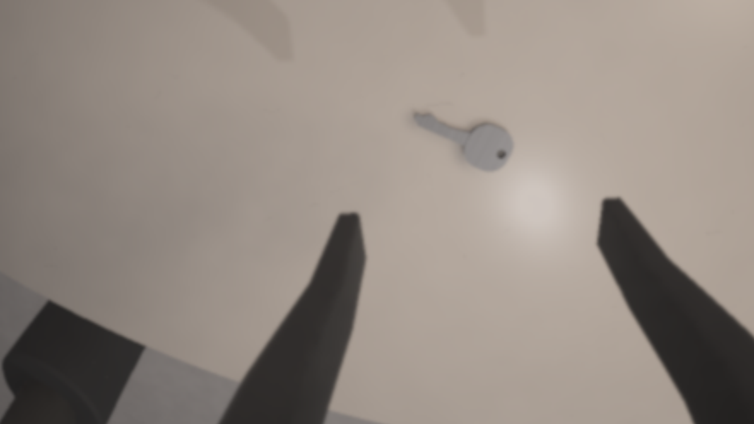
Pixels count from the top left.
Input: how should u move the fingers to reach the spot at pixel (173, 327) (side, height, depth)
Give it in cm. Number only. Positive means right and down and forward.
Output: [-15.9, 10.6, 6.3]
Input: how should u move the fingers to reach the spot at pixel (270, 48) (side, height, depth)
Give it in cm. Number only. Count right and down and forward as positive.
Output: [-7.7, -3.8, 7.2]
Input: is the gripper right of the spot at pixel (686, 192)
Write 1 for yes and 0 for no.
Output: 0
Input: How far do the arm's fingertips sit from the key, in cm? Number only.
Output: 7.3
